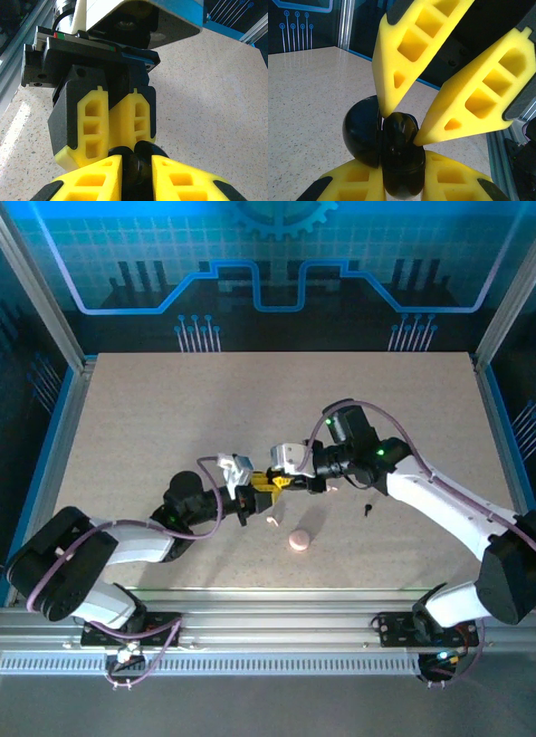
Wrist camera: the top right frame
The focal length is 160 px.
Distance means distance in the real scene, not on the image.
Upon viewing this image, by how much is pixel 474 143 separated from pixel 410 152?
0.398m

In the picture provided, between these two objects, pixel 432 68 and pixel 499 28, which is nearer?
pixel 499 28

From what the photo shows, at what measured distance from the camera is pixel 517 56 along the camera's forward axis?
0.069 metres

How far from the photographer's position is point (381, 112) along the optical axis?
0.069 m

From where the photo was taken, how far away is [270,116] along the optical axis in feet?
1.011

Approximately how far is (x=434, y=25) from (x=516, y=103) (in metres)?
0.046

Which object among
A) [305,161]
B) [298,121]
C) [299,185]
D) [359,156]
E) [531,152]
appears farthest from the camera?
[531,152]

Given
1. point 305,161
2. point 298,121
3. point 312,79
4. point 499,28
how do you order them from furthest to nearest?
point 312,79 > point 298,121 > point 305,161 > point 499,28

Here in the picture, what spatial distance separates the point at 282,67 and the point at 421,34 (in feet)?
1.799

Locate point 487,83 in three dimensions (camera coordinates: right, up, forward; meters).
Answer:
(0.038, 0.007, 0.072)

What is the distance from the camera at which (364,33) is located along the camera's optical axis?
2.463ft

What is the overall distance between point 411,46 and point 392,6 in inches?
0.69

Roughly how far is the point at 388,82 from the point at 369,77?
0.527 m

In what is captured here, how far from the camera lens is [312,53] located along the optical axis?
0.613m

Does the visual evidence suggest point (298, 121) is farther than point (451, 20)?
Yes

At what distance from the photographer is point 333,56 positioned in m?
0.655

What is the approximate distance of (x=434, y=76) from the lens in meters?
0.699

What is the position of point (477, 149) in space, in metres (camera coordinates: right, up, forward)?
(0.184, -0.121, 0.396)

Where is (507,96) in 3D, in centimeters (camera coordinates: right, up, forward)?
(4.3, 0.1, 6.6)

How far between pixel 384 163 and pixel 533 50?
0.254 ft

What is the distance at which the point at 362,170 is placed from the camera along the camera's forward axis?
0.067 m

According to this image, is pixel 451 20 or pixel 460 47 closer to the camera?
pixel 451 20

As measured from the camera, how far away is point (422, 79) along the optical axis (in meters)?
0.725
